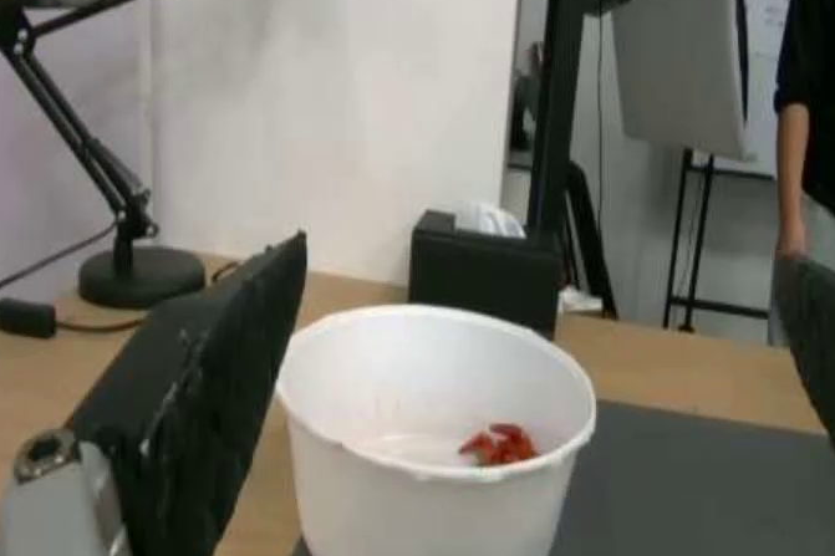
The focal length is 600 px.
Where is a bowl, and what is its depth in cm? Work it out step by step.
Position in the image: (431, 535)
Edge pixels: (289, 421), (563, 499)
Apparent size = √((563 − 289)² + (499 − 421)²) = 285 px
Real size ≈ 18.2 cm
Depth = focal length × real size ÷ apparent size = 600 × 18.2 ÷ 285 = 38.3 cm
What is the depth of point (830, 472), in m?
0.588
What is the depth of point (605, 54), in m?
2.823
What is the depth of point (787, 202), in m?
1.662
